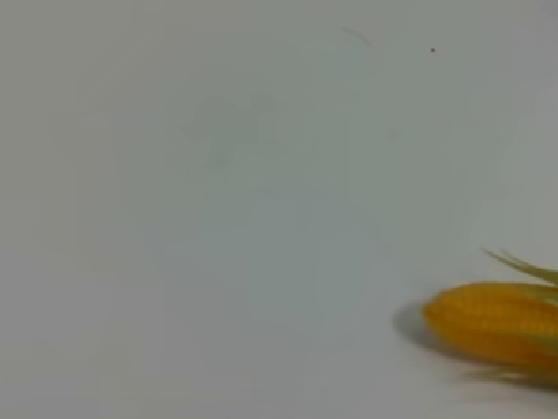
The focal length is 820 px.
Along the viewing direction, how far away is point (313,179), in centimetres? The camera sees point (313,179) at a depth of 49.7 cm.
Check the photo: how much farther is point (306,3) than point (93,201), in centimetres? The depth offset of point (306,3) relative to point (93,201) is 10.6 cm.
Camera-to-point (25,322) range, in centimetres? The photo places point (25,322) at a depth of 44.6 cm.
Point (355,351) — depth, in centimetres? In camera coordinates, point (355,351) has a depth of 42.6 cm.
